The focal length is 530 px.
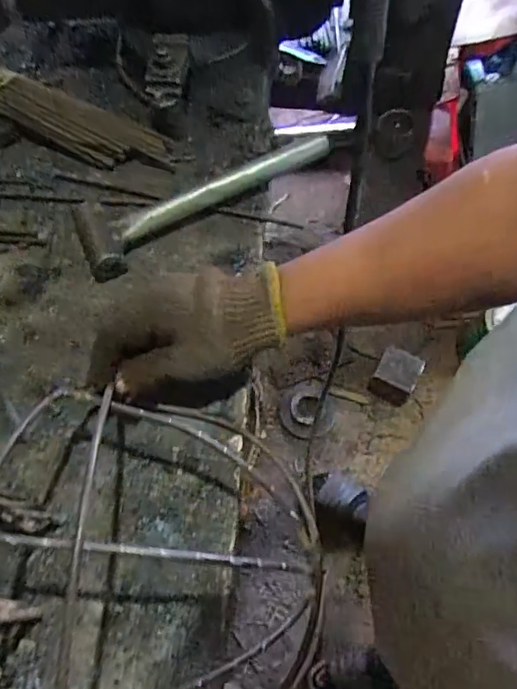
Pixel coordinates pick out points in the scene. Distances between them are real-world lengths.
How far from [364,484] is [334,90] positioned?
0.927m

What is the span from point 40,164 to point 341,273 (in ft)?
1.140

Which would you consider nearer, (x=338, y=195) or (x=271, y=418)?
(x=271, y=418)

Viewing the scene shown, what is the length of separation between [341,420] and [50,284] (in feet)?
3.163

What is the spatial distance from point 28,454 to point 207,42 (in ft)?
1.368

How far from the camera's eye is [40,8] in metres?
0.583

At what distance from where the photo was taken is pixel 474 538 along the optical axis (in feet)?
0.829

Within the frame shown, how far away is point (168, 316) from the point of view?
366mm

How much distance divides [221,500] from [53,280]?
9.91 inches

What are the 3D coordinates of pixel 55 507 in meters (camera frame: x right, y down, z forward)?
(-0.147, 0.118, 0.384)

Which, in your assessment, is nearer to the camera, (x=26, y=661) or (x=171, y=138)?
(x=26, y=661)

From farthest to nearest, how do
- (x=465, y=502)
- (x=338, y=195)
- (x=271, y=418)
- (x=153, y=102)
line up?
(x=338, y=195) → (x=271, y=418) → (x=153, y=102) → (x=465, y=502)

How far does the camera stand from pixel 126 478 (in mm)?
393

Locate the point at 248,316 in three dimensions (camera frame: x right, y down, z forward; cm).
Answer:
(-0.7, -2.0, 37.3)

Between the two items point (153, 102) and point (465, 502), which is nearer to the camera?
point (465, 502)

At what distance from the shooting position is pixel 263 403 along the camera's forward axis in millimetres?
1299

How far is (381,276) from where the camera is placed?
0.364 meters

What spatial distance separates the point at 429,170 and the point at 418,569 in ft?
3.992

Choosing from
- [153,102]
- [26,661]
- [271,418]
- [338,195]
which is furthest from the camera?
[338,195]

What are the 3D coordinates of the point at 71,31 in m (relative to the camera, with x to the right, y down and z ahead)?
(-0.209, -0.351, 0.593)

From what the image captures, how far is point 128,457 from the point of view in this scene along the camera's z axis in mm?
399

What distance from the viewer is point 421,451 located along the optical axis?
32.4cm

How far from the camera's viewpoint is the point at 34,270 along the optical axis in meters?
0.489
